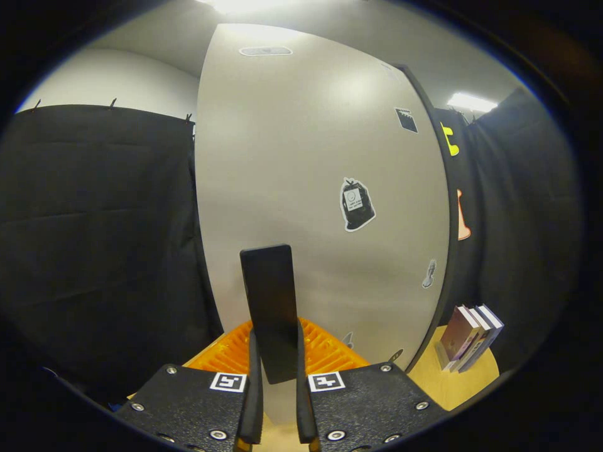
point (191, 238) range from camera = 1062 millimetres
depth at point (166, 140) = 954 millimetres
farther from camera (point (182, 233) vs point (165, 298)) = point (182, 233)
